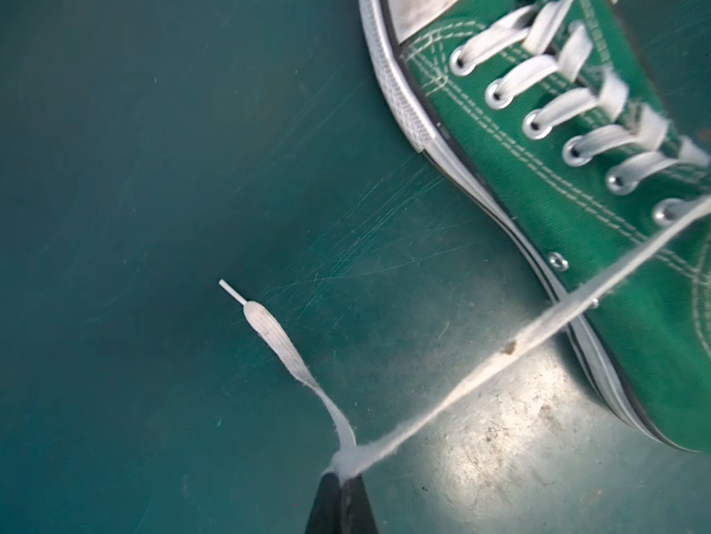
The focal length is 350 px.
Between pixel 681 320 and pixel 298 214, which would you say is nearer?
pixel 681 320

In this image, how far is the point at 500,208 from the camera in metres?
0.158

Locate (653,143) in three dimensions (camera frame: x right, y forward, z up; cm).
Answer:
(11.1, 13.8, 4.3)

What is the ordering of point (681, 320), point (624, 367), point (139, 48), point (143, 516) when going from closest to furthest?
1. point (681, 320)
2. point (624, 367)
3. point (139, 48)
4. point (143, 516)

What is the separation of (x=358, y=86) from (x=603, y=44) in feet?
0.332

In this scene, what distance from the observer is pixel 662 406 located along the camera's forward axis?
0.518ft

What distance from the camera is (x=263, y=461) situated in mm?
196

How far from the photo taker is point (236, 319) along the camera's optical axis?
0.623ft

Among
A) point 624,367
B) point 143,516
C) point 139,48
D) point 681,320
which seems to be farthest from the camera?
point 143,516

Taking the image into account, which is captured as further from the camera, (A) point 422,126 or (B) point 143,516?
(B) point 143,516

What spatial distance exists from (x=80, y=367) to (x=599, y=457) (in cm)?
29.2

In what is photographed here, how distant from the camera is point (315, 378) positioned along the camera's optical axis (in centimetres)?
19.1

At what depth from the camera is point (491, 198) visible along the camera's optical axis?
0.511ft

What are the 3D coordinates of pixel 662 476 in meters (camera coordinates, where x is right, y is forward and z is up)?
(0.159, 0.188, -0.101)

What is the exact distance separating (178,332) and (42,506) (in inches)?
5.61

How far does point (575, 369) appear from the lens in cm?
18.5

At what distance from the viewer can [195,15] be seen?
17.8 cm

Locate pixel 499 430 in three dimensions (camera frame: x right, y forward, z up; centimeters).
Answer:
(7.6, 18.9, -8.2)

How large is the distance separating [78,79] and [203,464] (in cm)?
21.1

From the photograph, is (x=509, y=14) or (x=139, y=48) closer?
(x=509, y=14)

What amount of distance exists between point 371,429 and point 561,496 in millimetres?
106

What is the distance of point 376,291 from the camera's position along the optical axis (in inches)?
7.30

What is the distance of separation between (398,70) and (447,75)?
20mm
